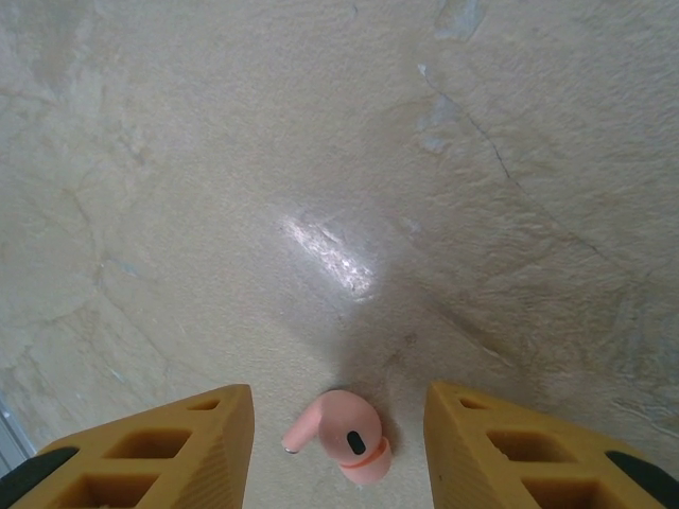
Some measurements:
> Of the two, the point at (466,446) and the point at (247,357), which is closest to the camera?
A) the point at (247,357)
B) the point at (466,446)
B
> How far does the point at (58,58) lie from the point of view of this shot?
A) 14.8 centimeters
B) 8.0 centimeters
A
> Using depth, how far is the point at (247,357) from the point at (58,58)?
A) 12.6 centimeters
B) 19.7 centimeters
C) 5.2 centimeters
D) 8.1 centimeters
A
